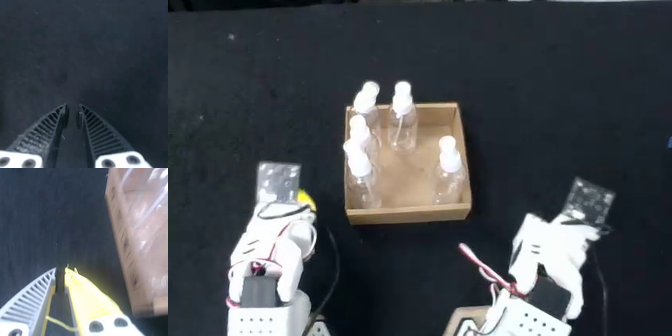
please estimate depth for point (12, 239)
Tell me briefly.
Maybe 196 mm.
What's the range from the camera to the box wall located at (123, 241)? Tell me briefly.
Its depth is about 165 mm.
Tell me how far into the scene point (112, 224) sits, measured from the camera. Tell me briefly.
About 203 mm.
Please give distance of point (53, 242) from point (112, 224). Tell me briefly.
About 78 mm apart.
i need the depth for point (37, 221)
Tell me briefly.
It's about 207 mm away.
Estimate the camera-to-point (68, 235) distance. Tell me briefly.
200 mm.
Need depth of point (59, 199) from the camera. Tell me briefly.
Somewhere near 221 mm.
